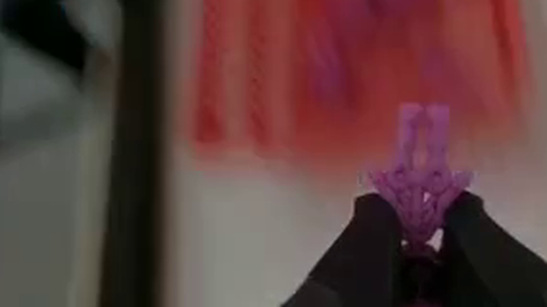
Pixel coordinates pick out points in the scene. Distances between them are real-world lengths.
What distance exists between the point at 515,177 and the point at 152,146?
6.33 inches

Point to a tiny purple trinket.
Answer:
(419, 156)

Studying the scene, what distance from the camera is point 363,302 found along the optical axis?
6.9 cm

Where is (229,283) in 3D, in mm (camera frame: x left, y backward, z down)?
(16, -242, 49)

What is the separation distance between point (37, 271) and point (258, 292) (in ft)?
3.11

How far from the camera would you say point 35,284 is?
3.554 feet

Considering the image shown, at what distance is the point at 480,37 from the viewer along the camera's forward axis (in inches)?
8.52

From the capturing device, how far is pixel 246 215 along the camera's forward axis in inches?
9.81

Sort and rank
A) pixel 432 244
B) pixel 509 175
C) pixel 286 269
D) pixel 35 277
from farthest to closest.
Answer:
1. pixel 35 277
2. pixel 286 269
3. pixel 509 175
4. pixel 432 244

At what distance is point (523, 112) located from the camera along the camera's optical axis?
201 mm

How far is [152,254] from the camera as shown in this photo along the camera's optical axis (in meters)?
0.27

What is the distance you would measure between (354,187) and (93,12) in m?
0.20

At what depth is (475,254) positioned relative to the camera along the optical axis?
8.0 cm

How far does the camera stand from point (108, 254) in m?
0.28

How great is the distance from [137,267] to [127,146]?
0.06 meters

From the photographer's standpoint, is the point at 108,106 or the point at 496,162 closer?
the point at 496,162

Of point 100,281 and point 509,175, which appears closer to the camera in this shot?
point 509,175

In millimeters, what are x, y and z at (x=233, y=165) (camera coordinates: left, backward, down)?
(15, -260, 5)
